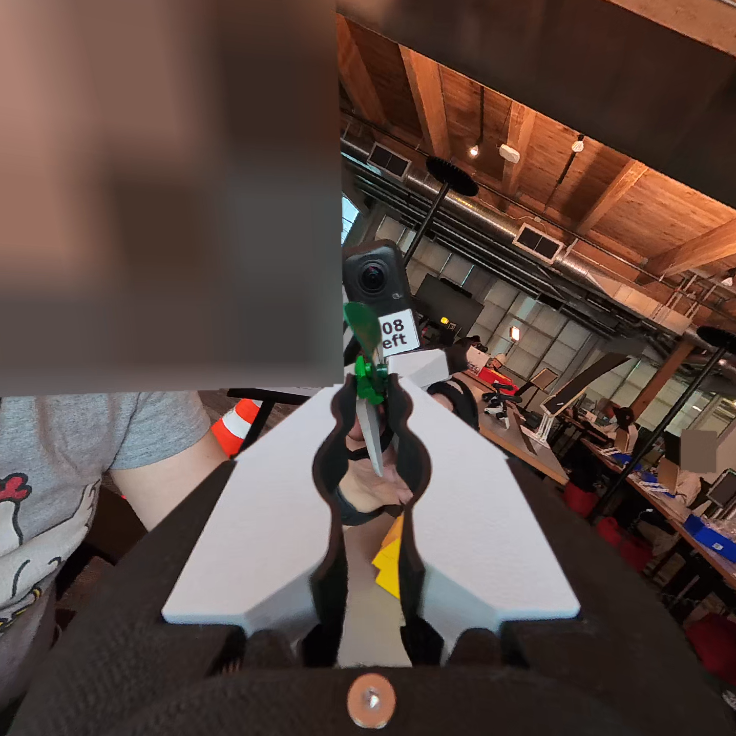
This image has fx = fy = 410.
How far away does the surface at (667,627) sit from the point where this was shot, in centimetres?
Approximately 5.6 centimetres

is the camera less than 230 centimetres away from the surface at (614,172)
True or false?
False

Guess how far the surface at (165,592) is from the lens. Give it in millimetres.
Approximately 64 millimetres

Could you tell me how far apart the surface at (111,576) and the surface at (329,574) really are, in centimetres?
Approximately 3.7 centimetres

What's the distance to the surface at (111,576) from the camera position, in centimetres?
Approximately 6.7 centimetres

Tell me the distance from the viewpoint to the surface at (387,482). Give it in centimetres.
Approximately 27.0 centimetres

